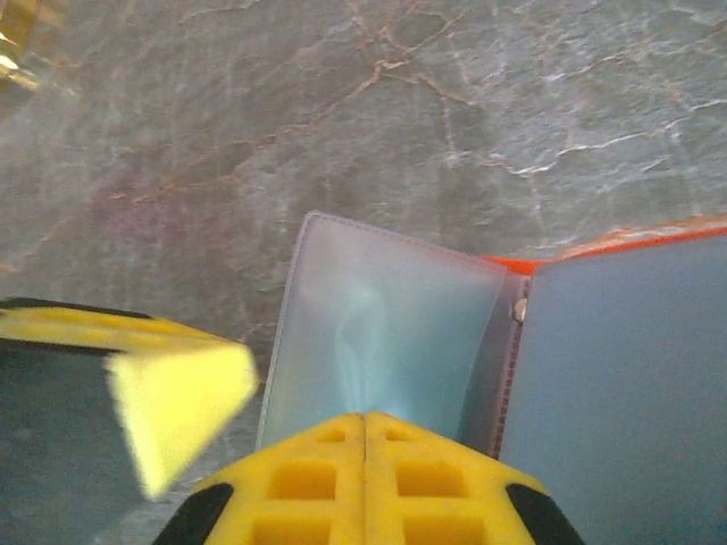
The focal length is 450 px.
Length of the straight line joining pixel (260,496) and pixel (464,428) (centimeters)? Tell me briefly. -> Measured in 3D, the distance from pixel (260,496) to pixel (464,428) is 7.6 centimeters.
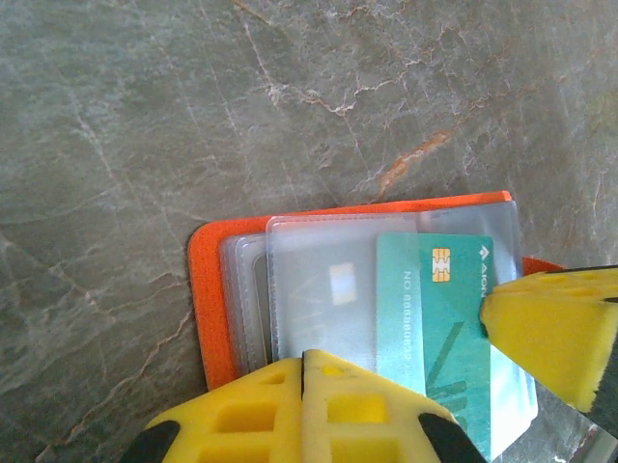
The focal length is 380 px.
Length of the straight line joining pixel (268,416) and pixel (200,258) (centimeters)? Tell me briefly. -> Measured in 3D, the distance from pixel (268,416) to pixel (200,258) is 3.8 centimeters.
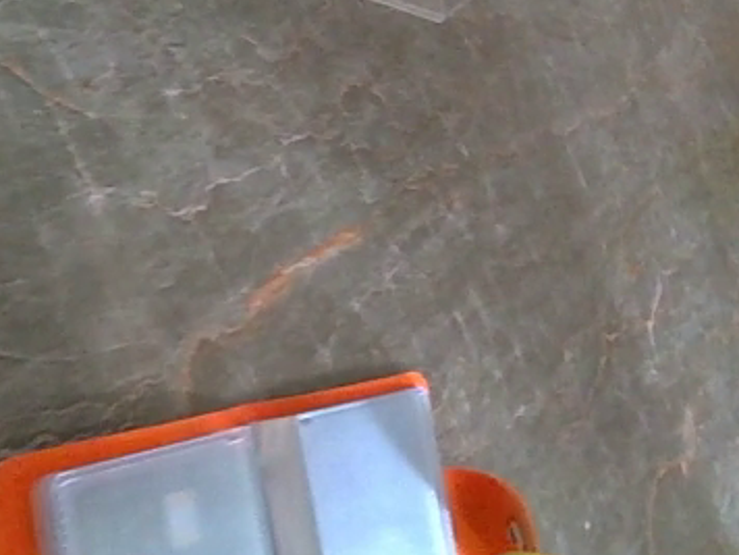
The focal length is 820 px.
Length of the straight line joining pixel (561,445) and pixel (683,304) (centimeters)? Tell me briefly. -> Measured in 3D, the distance from pixel (561,445) to pixel (683,304) is 15.1 centimeters.
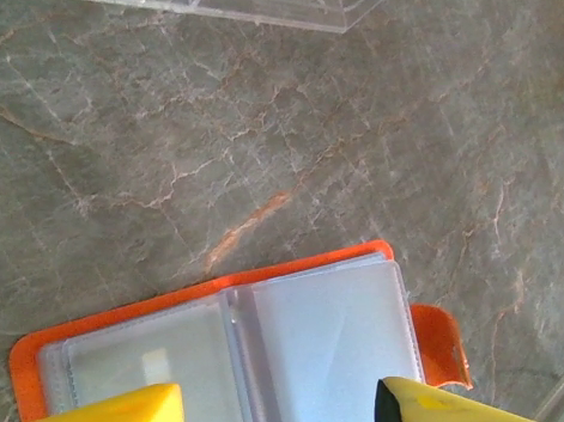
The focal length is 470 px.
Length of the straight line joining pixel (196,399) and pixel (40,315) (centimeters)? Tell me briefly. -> Measured in 3D, the distance from pixel (196,399) to pixel (40,315) is 5.6 centimeters.
